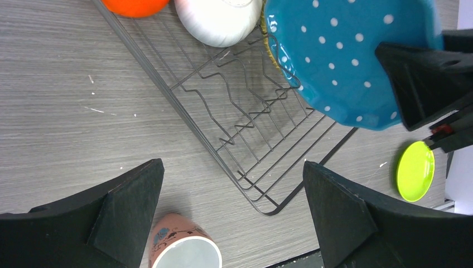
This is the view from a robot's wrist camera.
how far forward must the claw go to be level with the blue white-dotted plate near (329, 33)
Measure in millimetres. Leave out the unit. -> 159
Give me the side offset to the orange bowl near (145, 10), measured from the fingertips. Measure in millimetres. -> left by 106
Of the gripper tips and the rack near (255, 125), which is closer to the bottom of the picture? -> the gripper tips
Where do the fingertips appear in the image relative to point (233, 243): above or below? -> above
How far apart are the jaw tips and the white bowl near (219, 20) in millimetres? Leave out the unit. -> 213
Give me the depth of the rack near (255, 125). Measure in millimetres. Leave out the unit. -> 385
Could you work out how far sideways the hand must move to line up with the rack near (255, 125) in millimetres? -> right by 33
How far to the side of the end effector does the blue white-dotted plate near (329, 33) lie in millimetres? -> right by 101
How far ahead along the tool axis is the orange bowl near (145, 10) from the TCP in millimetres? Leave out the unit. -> 216
